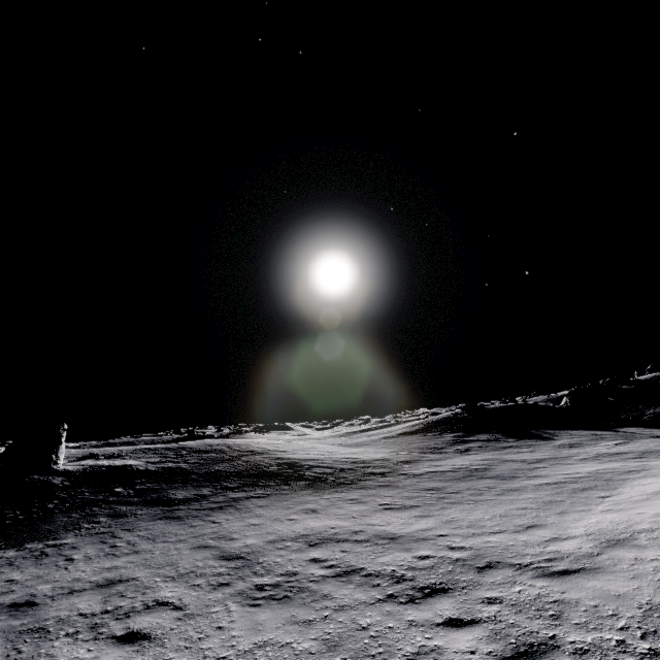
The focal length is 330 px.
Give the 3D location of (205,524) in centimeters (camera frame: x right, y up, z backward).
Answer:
(-462, -723, -1228)

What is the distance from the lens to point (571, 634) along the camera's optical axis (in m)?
4.57

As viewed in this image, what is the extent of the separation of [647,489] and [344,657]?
10.4m

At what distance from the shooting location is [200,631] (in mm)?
5965

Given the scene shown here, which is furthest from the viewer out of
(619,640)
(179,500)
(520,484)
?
(179,500)

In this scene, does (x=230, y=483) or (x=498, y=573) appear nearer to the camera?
(x=498, y=573)

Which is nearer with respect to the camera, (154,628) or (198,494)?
(154,628)

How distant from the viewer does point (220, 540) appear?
10477 millimetres

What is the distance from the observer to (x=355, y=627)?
5.52 meters

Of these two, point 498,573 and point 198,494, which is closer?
point 498,573

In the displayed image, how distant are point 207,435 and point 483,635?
45.9 m

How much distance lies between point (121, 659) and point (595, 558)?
8.72m

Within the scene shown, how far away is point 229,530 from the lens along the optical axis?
37.2ft

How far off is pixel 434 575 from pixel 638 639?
3401 millimetres

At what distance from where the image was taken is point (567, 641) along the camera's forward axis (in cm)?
445

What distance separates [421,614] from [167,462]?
72.4 feet

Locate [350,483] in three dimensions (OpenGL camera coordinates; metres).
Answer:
(1.01, -7.67, -16.53)

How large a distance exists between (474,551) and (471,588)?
1.69 m

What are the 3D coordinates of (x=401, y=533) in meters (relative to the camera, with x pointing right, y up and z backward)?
(2.08, -5.90, -9.55)

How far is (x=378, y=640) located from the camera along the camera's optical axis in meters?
5.12

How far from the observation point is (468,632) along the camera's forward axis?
16.4 ft

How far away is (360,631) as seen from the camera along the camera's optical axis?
17.7ft

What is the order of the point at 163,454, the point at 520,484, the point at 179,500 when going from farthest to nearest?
the point at 163,454 → the point at 179,500 → the point at 520,484
